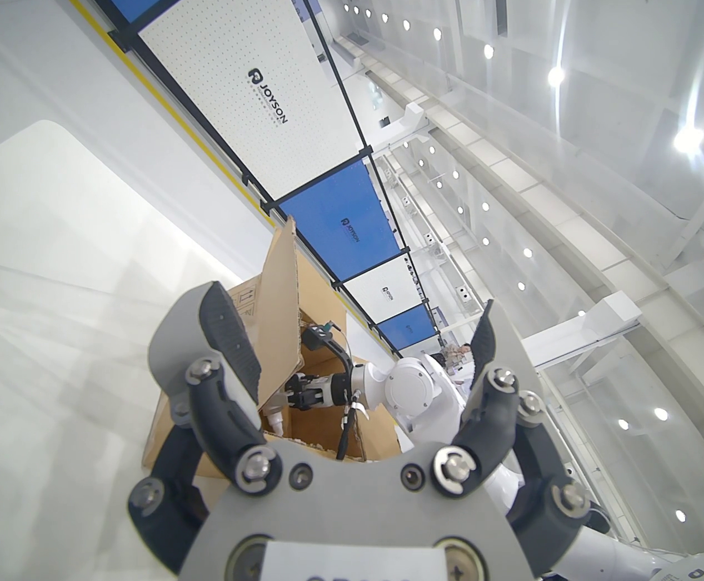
So how far is pixel <454, 267> from the box at pixel <279, 308>? In metres, please.
Answer: 7.38 m
quick q: pixel <156, 257> under 0.7 m from the cam? Write 1 for yes and 0 for no.
Answer: 1
Does pixel <565, 408> appear closer to the camera than the box at pixel <279, 308> in this picture? Write 1 for yes and 0 for no.
Answer: 0
Measure pixel <448, 197> to pixel <521, 297>, straight line. In metres, please.
Answer: 3.34 m
